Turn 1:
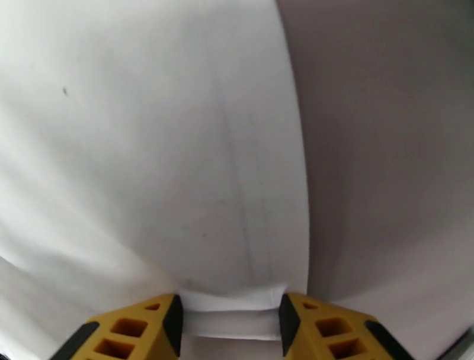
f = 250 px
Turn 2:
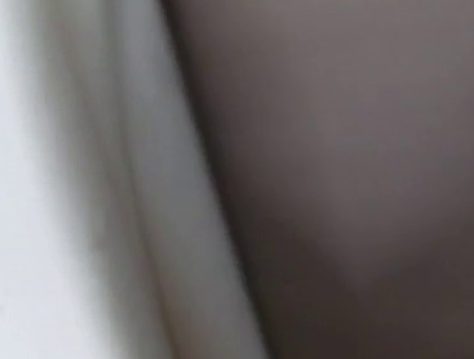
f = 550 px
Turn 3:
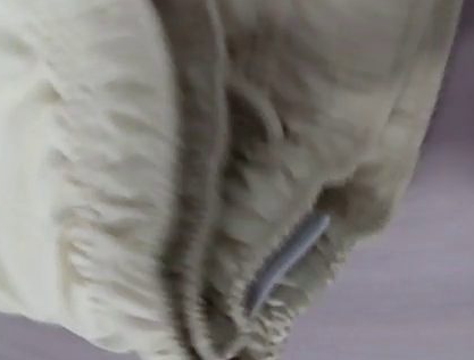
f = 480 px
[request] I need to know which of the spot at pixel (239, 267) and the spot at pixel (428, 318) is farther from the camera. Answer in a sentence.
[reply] Between the spot at pixel (428, 318) and the spot at pixel (239, 267), the one that lies farther from the camera is the spot at pixel (428, 318).
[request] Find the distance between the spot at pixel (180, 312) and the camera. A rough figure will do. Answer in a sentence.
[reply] The spot at pixel (180, 312) is at a depth of 11 cm.
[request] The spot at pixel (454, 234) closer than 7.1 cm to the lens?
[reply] no
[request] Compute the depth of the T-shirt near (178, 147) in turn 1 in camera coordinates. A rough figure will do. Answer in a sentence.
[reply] The range from the camera to the T-shirt near (178, 147) in turn 1 is 7 cm.
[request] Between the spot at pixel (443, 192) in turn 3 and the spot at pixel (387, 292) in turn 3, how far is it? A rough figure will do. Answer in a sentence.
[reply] The Euclidean distance from the spot at pixel (387, 292) in turn 3 to the spot at pixel (443, 192) in turn 3 measures 4 cm.
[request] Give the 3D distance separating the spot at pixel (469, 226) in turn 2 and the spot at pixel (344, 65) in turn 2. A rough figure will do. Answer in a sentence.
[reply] In the real scene, the spot at pixel (469, 226) in turn 2 and the spot at pixel (344, 65) in turn 2 are separated by 2 cm, point to point.
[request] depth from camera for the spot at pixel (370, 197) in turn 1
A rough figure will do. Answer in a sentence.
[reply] From where the picture was taken, the spot at pixel (370, 197) in turn 1 is about 8 cm away.
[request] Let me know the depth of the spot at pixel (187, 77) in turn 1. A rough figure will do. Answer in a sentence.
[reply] The spot at pixel (187, 77) in turn 1 is at a depth of 6 cm.
